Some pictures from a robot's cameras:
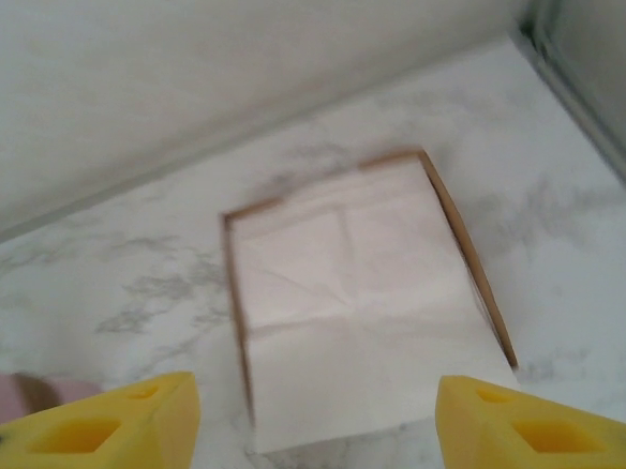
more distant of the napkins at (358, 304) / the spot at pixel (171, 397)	napkins at (358, 304)
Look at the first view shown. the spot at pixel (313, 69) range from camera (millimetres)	489
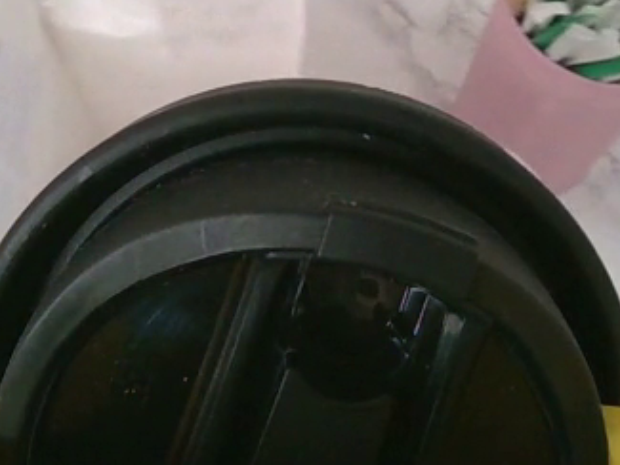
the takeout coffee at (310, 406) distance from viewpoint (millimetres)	78
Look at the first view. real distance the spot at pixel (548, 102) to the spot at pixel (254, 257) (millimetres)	350
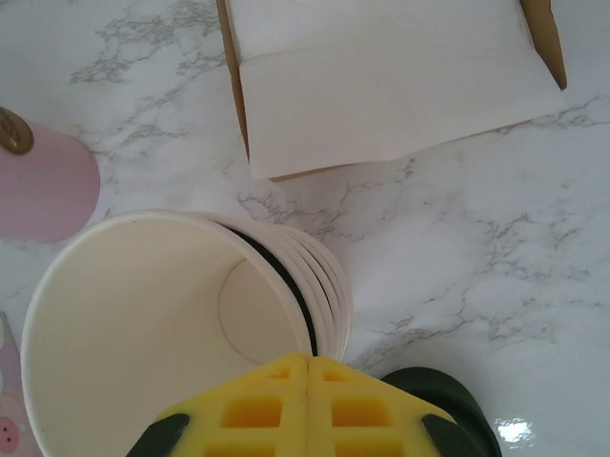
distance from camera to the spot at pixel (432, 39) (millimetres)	257
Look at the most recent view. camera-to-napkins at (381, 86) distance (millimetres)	260
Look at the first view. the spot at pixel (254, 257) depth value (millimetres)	400
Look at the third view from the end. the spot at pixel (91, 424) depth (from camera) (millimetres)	71
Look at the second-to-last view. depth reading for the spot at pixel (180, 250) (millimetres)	73
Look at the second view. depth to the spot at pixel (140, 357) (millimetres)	79
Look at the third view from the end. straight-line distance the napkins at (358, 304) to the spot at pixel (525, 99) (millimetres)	296
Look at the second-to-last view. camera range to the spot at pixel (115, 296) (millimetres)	75
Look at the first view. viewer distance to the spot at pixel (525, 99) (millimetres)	454
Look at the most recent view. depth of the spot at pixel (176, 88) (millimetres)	342
